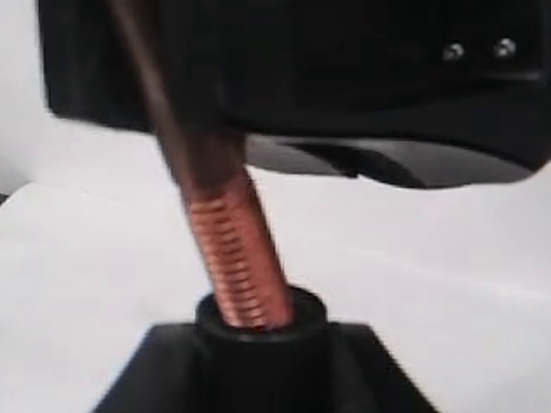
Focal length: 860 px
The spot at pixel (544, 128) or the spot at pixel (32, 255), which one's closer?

spot at pixel (544, 128)

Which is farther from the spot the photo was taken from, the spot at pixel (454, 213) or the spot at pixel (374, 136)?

spot at pixel (454, 213)

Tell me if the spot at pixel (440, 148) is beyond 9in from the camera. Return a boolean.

false

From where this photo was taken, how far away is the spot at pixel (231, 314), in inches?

4.2

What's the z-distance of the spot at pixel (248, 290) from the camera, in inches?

4.2

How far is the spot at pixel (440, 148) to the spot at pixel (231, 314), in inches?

1.7

